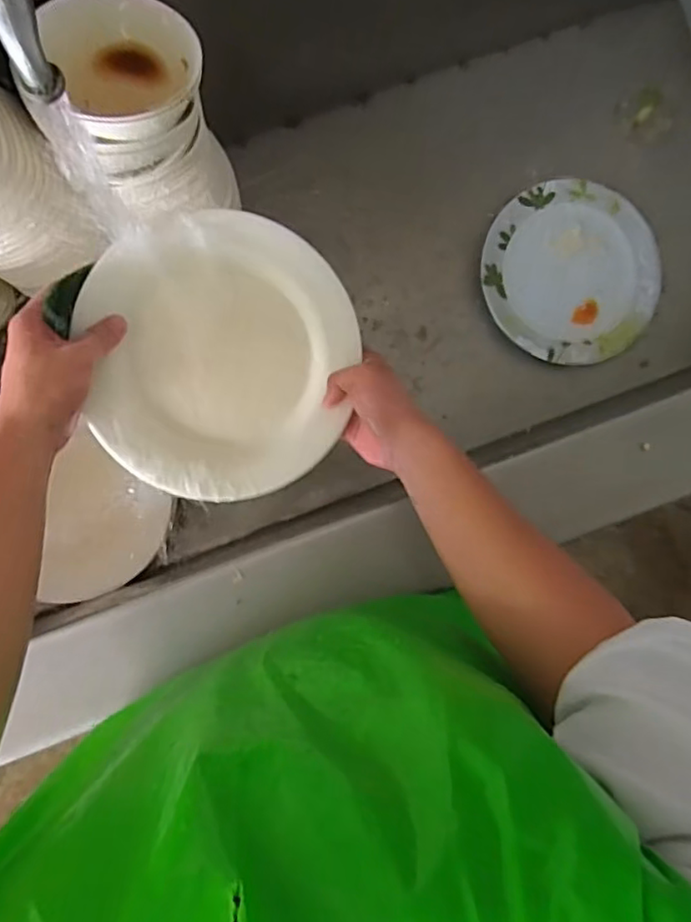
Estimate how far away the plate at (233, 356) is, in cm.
52.9
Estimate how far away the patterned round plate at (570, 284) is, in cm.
80.4
